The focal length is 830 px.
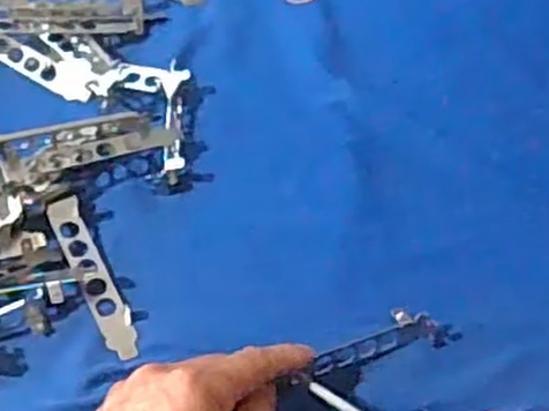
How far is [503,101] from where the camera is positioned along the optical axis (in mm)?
629

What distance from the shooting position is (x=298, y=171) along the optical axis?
57.4 centimetres

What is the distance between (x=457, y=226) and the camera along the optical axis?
1.808ft

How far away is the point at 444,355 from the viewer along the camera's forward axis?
495mm

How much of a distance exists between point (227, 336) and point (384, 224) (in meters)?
0.14

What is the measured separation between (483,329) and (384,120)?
179mm

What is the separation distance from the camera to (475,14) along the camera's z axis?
70.7cm

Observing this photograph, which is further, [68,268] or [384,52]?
[384,52]

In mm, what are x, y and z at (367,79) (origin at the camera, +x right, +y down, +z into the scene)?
(71, -96, 643)

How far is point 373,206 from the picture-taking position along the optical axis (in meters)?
0.56

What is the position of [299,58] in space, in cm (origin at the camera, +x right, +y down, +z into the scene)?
(2.0, -11.5, 66.1)

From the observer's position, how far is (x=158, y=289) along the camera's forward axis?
1.658 feet

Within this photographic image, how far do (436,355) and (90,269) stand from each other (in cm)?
21.7

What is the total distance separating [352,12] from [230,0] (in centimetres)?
10.1

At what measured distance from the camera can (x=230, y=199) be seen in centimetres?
55.3

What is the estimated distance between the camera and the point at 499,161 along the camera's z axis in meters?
0.59

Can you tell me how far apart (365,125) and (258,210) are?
0.379 ft

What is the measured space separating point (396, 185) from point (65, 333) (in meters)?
0.24

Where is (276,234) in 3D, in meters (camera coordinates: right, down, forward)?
(0.001, 0.019, 0.536)

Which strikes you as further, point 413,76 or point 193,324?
point 413,76

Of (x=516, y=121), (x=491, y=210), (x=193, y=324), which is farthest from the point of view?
(x=516, y=121)

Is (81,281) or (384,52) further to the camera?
(384,52)

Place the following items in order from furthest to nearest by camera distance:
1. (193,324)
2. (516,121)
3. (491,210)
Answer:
1. (516,121)
2. (491,210)
3. (193,324)
